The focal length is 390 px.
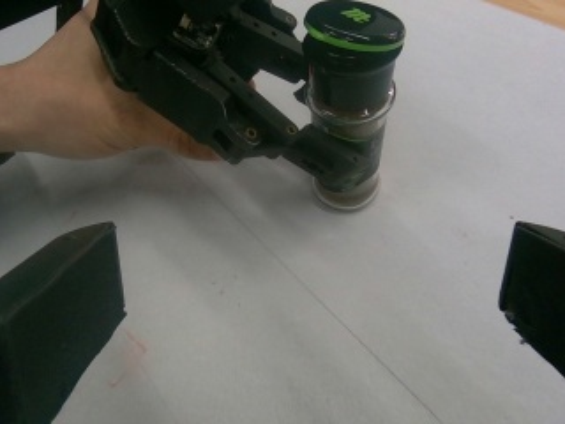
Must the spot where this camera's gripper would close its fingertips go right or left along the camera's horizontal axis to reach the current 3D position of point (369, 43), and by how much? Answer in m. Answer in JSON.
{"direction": "right", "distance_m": 0.027}

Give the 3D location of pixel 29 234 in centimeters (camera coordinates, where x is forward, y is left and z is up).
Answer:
(24.7, 16.7, -1.5)

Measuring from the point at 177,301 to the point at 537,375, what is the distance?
7.14 inches

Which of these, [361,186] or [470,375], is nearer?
[470,375]

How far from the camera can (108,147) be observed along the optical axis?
0.619 feet

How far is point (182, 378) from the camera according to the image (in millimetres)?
190

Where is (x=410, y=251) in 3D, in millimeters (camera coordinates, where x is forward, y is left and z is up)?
(217, -72, -22)

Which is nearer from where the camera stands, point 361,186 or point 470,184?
point 361,186

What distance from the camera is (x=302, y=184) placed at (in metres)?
0.249

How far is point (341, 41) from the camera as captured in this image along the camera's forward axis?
14.6cm

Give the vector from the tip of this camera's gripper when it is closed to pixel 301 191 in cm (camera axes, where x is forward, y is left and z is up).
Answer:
(13.4, -0.5, 1.9)

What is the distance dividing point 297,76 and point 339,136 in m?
0.049

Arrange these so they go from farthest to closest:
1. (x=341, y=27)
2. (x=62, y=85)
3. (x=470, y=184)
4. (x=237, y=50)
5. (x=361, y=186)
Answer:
(x=470, y=184) > (x=361, y=186) > (x=237, y=50) > (x=62, y=85) > (x=341, y=27)

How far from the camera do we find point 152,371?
194 mm

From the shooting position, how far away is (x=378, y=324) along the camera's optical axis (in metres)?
0.197

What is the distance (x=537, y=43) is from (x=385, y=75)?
0.227 metres

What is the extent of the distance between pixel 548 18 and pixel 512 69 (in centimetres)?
12.0

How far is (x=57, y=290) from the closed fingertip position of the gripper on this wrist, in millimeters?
66

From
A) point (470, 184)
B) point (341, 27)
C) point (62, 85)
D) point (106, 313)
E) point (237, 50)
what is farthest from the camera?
point (470, 184)

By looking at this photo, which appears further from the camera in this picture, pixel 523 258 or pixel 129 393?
pixel 129 393

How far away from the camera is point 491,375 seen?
7.07 inches

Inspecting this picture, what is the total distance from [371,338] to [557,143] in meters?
0.179

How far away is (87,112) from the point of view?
17.6cm

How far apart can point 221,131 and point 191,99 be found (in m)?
0.018

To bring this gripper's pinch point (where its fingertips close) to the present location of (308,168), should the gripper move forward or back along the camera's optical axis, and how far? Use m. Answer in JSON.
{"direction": "forward", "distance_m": 0.076}

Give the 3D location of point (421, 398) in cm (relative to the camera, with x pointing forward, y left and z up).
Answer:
(17.7, -6.4, -8.6)

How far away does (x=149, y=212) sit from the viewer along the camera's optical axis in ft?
0.813
